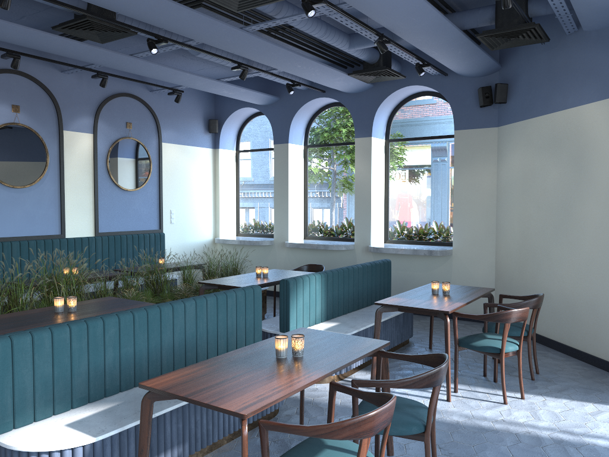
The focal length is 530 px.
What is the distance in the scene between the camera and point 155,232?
886 centimetres

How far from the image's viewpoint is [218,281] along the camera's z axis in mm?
6023

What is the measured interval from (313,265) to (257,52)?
299cm

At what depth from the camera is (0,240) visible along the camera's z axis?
678cm

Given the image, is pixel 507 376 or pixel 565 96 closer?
pixel 507 376

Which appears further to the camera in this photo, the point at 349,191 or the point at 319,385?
the point at 349,191

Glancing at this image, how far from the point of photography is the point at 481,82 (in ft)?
23.6

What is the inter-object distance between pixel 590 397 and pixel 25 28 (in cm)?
646

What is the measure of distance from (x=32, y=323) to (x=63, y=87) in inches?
184

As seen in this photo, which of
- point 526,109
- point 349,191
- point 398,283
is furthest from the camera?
point 349,191

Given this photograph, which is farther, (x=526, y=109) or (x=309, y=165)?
(x=309, y=165)

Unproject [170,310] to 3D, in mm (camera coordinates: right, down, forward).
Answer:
(-925, 571, 3654)

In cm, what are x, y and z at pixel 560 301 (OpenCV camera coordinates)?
(286, 81, 589)

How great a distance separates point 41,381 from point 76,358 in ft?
0.73

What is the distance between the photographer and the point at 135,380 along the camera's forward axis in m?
3.42

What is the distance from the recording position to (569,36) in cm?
571

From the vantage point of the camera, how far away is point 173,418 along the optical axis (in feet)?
10.4

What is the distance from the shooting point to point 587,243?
5462mm

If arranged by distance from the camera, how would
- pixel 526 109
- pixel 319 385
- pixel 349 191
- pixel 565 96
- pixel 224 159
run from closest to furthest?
pixel 319 385 < pixel 565 96 < pixel 526 109 < pixel 349 191 < pixel 224 159

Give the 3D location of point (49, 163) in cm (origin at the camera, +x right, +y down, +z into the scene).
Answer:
(-354, -90, 732)

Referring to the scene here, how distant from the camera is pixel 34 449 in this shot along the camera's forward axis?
2583mm

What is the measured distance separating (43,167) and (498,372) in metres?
6.28

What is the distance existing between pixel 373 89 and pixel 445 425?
5540 mm
